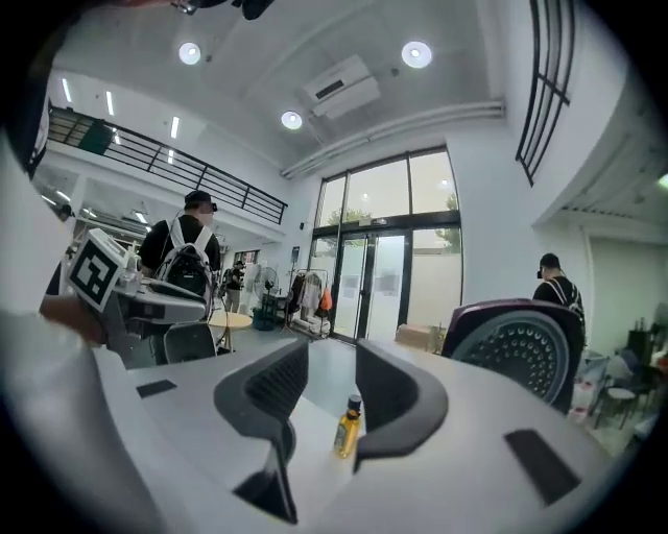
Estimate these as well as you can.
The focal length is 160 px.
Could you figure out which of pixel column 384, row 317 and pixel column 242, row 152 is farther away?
Pixel column 242, row 152
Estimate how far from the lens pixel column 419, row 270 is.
About 2.64 meters
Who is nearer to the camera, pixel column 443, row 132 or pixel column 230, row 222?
Pixel column 443, row 132
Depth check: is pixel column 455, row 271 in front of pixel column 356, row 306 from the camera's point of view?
Yes
